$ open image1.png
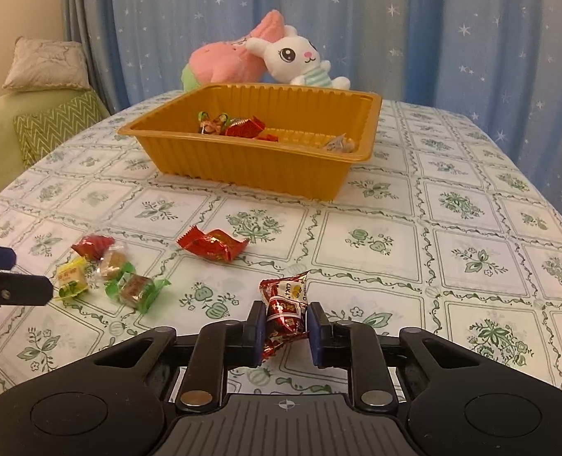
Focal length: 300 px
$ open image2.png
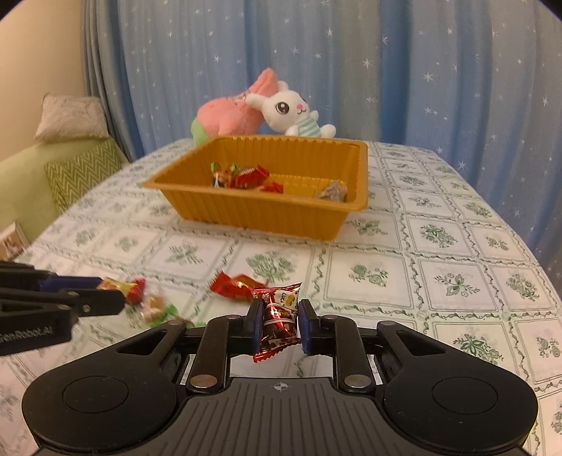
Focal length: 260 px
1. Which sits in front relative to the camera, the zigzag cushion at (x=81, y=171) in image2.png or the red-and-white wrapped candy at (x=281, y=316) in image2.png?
The red-and-white wrapped candy
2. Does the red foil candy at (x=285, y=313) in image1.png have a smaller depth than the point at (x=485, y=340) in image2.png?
Yes
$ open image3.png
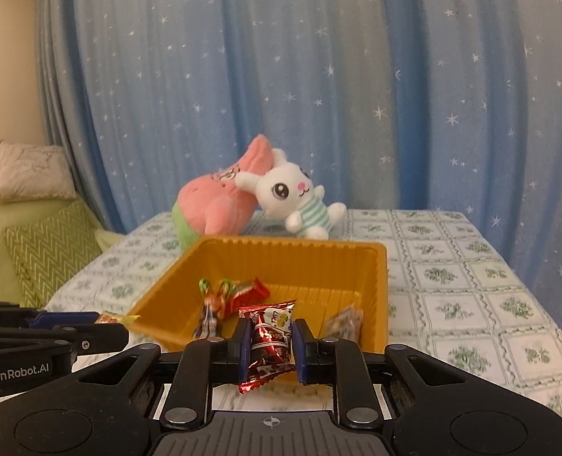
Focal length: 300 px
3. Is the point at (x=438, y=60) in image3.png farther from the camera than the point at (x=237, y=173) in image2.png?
Yes
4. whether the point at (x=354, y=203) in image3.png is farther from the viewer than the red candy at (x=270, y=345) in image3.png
Yes
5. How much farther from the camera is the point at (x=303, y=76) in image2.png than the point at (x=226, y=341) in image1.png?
0.616 m
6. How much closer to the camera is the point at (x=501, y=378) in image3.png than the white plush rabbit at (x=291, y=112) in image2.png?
0.251 m
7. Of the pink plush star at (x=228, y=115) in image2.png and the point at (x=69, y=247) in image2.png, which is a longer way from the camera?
The pink plush star at (x=228, y=115) in image2.png
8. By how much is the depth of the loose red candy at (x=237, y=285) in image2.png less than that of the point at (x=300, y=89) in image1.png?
0.183 m
